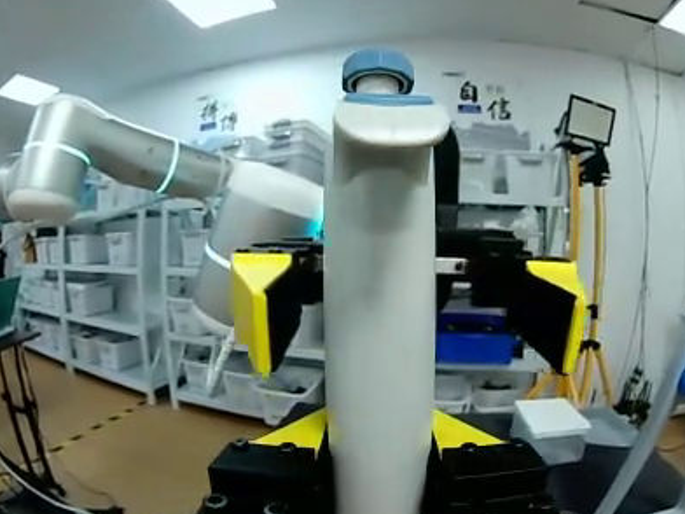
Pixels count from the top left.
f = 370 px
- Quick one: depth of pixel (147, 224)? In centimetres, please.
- 245.9 centimetres
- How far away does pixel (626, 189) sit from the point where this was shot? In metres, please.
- 1.942 metres
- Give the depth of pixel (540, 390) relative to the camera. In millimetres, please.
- 1600 millimetres
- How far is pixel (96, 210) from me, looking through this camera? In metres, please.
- 2.496 metres
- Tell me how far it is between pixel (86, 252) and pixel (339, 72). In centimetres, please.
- 243.9 centimetres
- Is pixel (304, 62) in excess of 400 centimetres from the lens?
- no
